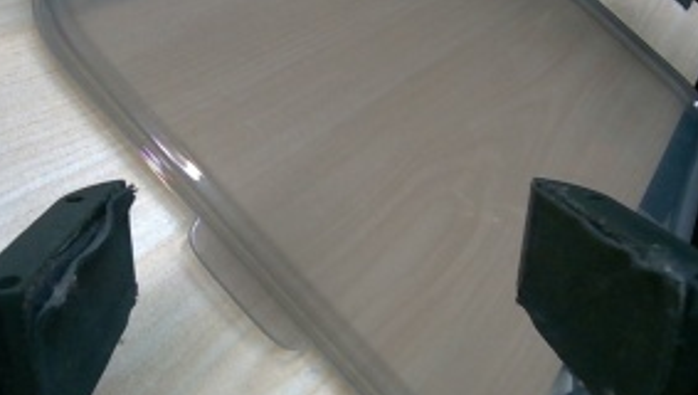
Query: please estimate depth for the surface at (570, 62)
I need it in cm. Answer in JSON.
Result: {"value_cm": 31.5}
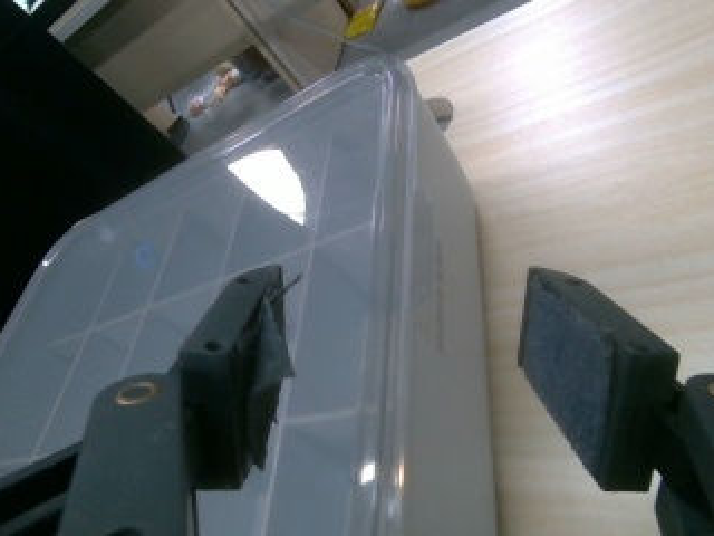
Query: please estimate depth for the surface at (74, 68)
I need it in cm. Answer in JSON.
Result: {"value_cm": 135.9}
